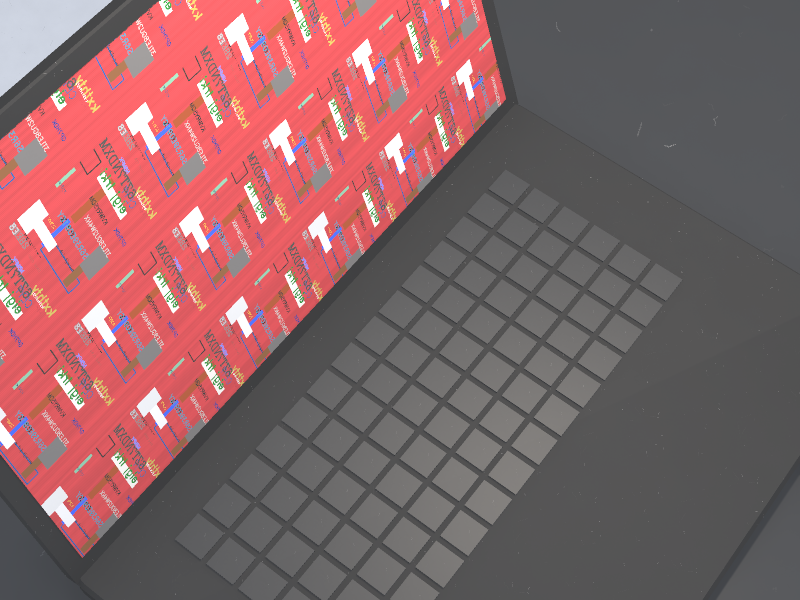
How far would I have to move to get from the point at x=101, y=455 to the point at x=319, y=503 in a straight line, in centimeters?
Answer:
10.4 centimetres
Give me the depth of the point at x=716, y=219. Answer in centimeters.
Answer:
74.9 centimetres
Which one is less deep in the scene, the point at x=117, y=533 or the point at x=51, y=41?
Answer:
the point at x=117, y=533
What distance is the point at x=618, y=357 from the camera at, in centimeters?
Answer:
69.2 centimetres
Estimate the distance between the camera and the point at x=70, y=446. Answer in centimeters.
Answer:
59.6 centimetres
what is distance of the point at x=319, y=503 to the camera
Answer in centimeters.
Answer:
65.1 centimetres
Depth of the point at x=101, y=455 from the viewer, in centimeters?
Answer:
61.3 centimetres
